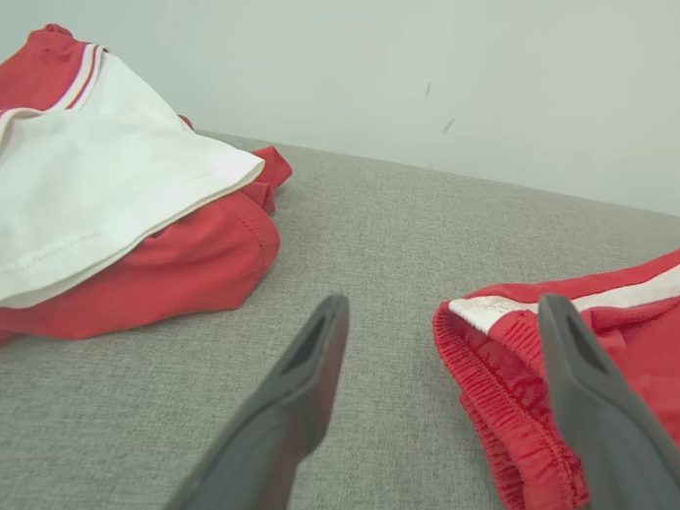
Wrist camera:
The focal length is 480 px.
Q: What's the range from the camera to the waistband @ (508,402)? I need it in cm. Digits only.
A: 16.9
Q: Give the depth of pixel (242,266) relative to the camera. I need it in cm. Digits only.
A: 24.5
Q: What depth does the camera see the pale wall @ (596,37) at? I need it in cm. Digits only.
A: 49.3
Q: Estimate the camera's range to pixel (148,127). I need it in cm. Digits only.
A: 26.9
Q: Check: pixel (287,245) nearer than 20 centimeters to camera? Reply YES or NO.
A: NO
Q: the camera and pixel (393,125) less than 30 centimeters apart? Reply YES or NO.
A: NO
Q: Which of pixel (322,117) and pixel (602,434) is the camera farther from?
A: pixel (322,117)
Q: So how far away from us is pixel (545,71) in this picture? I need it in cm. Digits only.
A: 51.7
